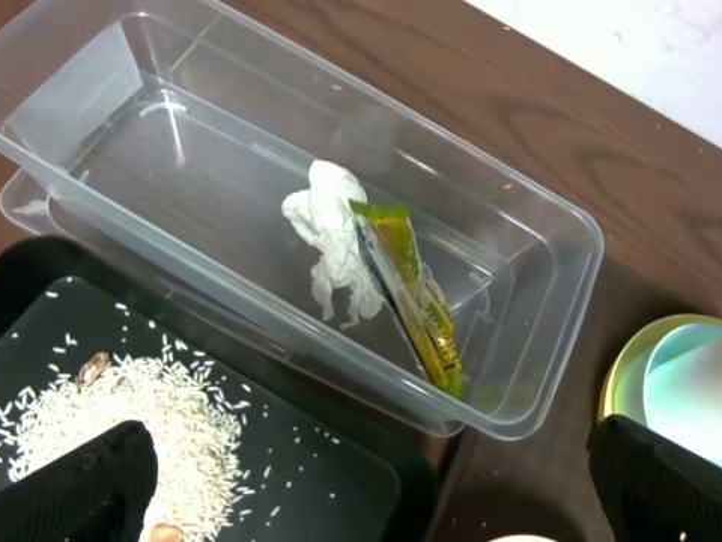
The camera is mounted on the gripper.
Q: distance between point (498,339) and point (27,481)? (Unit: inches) Measured point to point, point (498,339) and point (27,481) are 11.5 inches apart.
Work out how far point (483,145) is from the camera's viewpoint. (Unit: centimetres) The depth of point (483,145) is 40.6 centimetres.
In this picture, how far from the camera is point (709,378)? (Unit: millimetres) Seen from the camera, point (709,378) lies at a depth of 284 millimetres.
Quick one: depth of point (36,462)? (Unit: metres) The distance between the lens and point (36,462) is 0.264 metres.
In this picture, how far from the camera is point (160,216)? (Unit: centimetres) In this image, the depth of point (160,216) is roughly 32.8 centimetres.
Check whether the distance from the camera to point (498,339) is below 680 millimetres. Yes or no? Yes.
